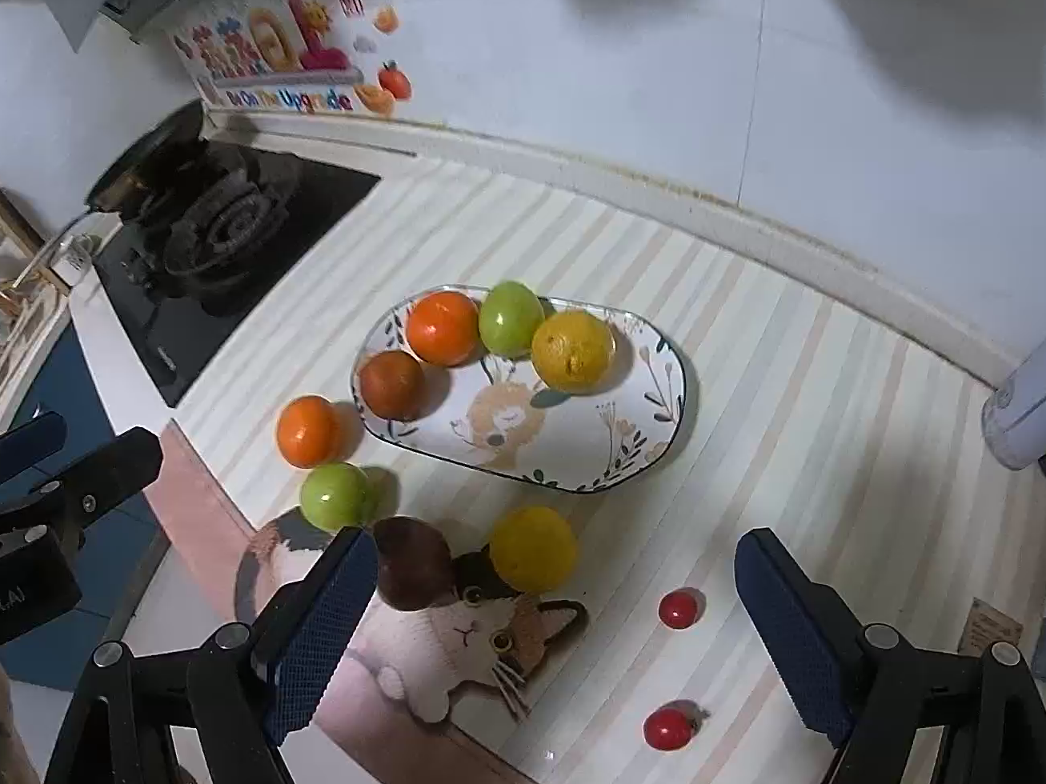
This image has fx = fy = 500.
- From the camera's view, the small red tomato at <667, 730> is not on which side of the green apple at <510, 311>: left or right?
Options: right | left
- left
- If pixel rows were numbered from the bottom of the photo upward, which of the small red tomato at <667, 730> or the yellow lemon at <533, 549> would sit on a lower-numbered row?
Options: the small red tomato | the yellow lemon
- the small red tomato
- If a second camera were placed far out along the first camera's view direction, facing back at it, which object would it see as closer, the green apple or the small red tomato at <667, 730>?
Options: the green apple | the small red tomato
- the green apple
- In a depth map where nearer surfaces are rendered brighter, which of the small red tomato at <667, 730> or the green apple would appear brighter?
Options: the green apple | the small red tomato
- the small red tomato
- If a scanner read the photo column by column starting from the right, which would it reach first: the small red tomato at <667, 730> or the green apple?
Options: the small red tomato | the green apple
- the small red tomato
